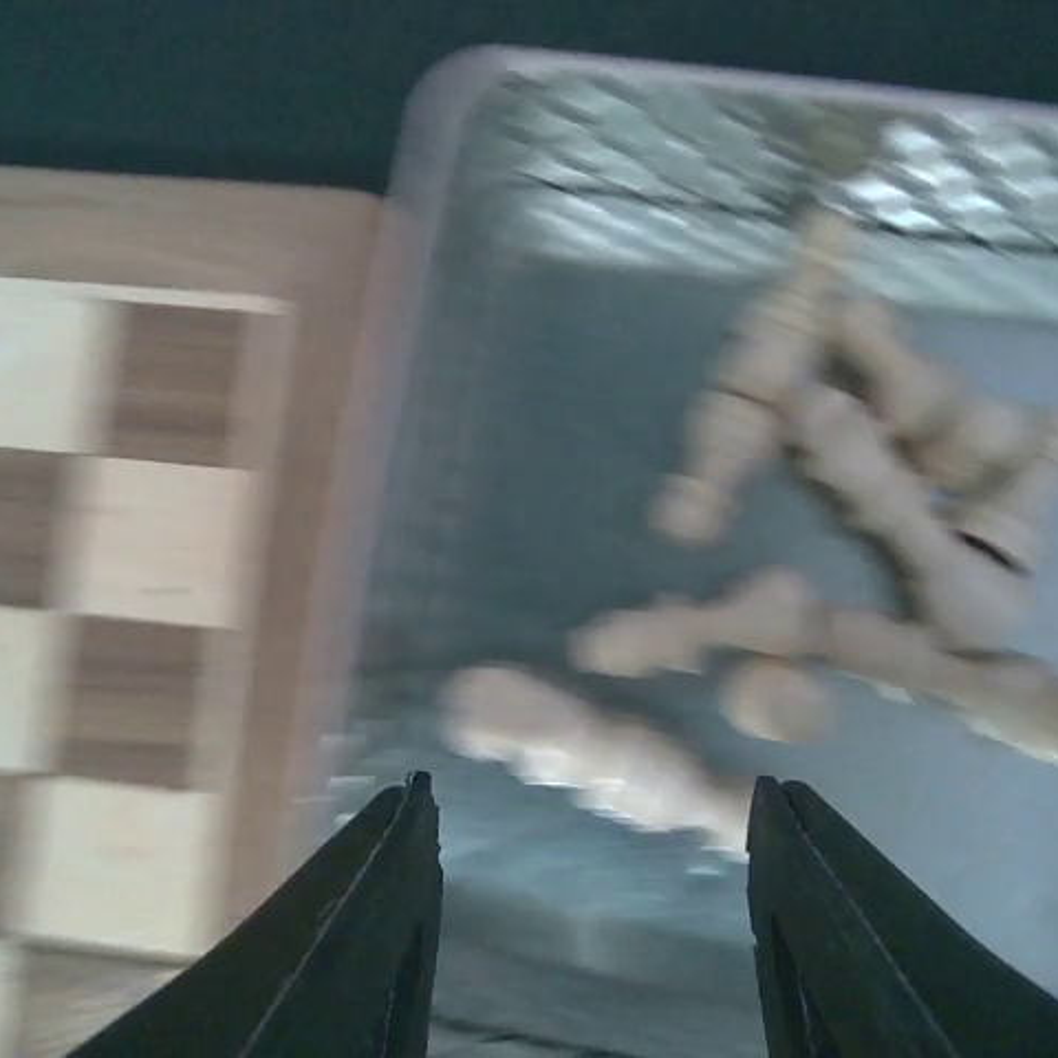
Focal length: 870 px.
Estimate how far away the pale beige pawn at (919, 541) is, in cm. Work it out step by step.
Actual size: about 5.7 cm
Opposite edges: (794, 409), (1010, 636)
Size in the image = sqrt((1010 - 794)^2 + (636 - 409)^2) = 313 px
Depth = focal length * actual size / size in the image = 870 * 5.7 / 313 = 15.8 cm
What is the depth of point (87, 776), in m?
0.154
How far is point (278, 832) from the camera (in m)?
0.152
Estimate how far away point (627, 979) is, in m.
0.165
